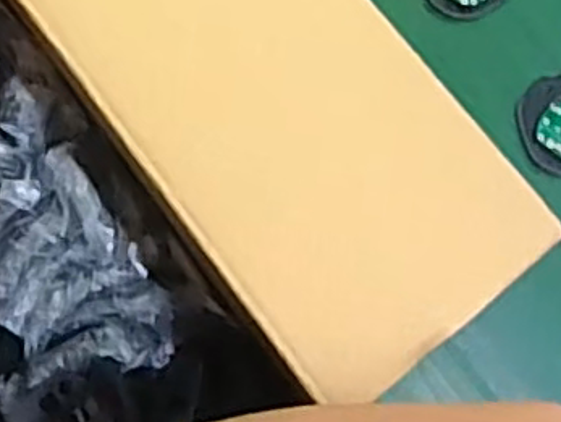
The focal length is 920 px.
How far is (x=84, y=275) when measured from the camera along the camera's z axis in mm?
516

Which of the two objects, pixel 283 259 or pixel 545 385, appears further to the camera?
pixel 545 385

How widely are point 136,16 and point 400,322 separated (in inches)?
8.01

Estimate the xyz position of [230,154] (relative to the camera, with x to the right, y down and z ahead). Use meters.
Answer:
(-0.025, -0.029, 0.458)

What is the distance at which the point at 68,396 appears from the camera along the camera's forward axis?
503 mm

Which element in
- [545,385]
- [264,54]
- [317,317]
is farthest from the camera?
[545,385]

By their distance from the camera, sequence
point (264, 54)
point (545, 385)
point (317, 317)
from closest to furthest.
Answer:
point (317, 317), point (264, 54), point (545, 385)

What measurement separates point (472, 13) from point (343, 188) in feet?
1.040

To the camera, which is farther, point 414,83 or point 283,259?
point 414,83

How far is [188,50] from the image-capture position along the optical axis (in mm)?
473

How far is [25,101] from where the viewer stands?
52.4cm

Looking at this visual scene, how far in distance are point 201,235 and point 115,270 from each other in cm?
9.9

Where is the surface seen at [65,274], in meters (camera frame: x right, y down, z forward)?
(-0.121, 0.035, 0.515)

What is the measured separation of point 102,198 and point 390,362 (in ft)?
0.627

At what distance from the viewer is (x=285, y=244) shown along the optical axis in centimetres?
44.5

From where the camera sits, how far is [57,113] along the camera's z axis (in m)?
0.529

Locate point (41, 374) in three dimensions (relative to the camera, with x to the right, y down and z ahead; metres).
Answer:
(-0.131, 0.089, 0.506)

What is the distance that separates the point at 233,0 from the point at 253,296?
0.169m

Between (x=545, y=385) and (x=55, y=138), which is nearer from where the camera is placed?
(x=55, y=138)

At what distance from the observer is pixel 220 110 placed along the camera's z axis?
0.466 meters

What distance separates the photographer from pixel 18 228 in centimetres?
51.2

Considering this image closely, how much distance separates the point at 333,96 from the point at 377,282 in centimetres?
10.3

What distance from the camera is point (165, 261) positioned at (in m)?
0.533
